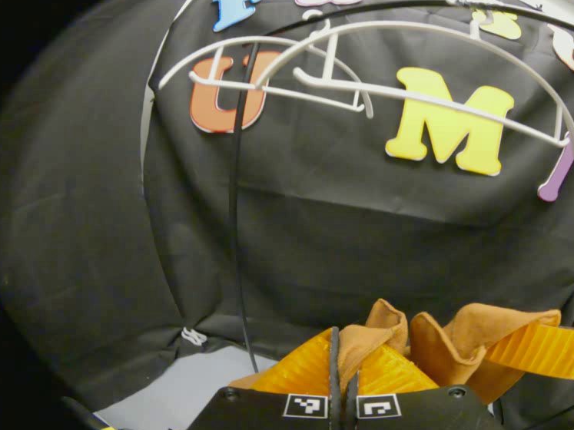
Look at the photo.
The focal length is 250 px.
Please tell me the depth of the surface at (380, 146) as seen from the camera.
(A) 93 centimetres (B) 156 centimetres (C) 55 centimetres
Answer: C
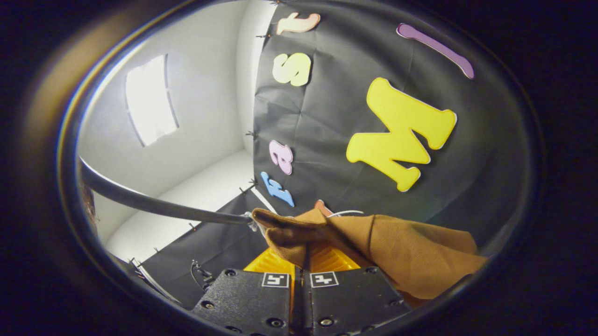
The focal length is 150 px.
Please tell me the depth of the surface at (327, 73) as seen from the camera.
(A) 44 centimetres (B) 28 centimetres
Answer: A
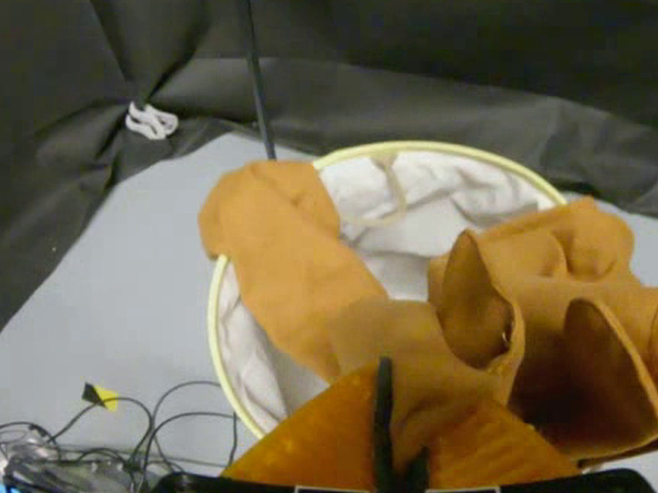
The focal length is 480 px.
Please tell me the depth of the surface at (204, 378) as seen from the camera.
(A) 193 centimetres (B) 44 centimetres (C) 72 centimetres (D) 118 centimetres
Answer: C
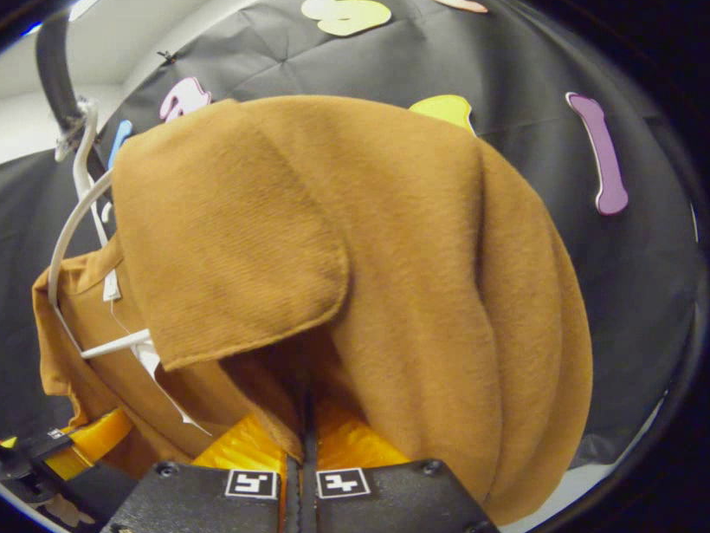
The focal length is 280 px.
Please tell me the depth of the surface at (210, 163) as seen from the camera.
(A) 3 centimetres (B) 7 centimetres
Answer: B
